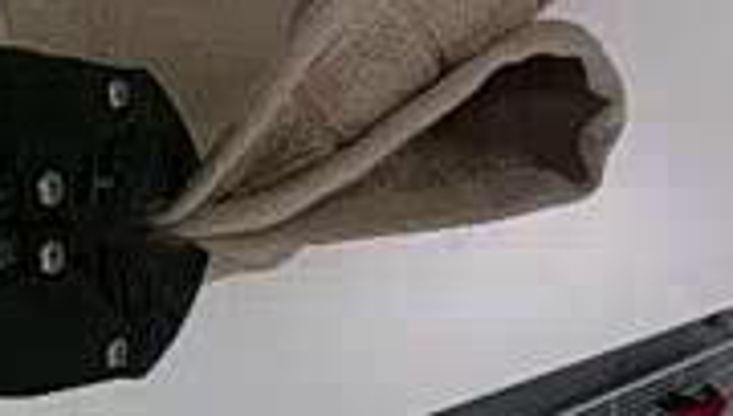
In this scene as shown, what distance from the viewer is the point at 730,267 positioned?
1.834 ft

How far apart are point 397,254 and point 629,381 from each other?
1.433 metres

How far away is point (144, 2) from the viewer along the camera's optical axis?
1.125 feet

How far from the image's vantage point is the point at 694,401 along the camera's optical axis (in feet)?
5.645

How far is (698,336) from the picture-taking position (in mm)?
1800

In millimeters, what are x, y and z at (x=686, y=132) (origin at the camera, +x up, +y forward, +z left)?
(44, 493, -186)

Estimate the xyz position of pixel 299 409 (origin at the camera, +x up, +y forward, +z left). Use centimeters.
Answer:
(-10.6, 47.5, 3.4)

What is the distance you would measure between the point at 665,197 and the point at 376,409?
0.688 ft

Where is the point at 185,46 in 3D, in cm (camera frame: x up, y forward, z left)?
(6.1, 35.1, 6.7)

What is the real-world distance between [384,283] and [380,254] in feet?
0.057

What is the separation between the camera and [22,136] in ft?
0.511

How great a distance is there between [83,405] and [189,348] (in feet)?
0.170

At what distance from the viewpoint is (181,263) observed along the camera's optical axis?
0.634 ft

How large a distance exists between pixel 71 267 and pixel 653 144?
15.43 inches

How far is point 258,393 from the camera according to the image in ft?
1.513

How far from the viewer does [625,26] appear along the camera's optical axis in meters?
0.446

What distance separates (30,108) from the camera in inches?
6.21

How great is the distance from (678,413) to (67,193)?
5.716 feet
